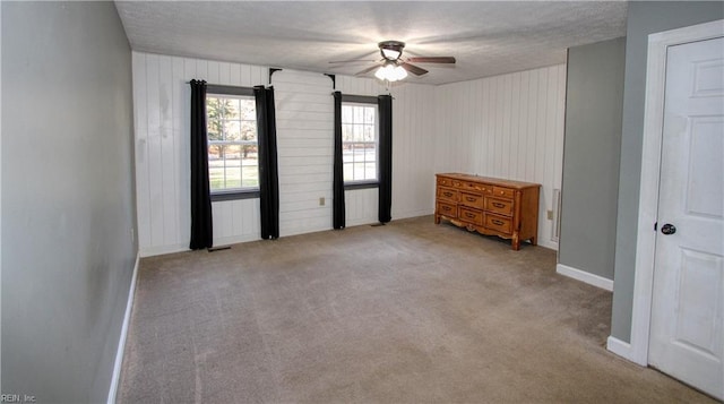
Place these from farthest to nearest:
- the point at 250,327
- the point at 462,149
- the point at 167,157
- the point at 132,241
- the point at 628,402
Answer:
1. the point at 462,149
2. the point at 167,157
3. the point at 132,241
4. the point at 250,327
5. the point at 628,402

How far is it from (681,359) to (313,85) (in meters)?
5.04

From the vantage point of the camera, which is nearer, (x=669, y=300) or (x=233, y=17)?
(x=669, y=300)

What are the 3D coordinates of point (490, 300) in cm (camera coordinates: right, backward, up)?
(114, -372, -87)

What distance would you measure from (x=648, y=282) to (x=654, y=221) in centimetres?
39

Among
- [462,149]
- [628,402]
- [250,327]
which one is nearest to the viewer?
[628,402]

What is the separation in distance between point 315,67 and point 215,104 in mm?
1369

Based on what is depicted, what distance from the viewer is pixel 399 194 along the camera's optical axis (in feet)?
23.4

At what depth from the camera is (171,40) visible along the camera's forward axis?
413 cm

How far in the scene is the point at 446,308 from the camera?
140 inches

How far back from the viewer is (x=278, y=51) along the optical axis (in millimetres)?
4582

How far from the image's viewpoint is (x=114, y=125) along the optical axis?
290 cm

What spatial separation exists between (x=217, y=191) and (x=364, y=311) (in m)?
2.92

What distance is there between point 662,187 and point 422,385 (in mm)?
1883

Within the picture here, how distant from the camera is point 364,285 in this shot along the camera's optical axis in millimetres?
4078

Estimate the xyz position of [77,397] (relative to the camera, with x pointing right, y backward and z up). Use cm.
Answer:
(-99, -146, -68)

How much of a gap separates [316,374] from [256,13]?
2621 millimetres

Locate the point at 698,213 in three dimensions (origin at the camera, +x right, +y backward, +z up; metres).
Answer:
(1.94, -2.43, -0.07)

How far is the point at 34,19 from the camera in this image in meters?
1.17

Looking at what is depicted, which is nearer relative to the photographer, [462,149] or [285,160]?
[285,160]

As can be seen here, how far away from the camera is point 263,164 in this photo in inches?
219

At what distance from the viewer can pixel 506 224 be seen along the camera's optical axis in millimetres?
5465

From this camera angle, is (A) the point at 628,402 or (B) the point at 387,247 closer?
(A) the point at 628,402
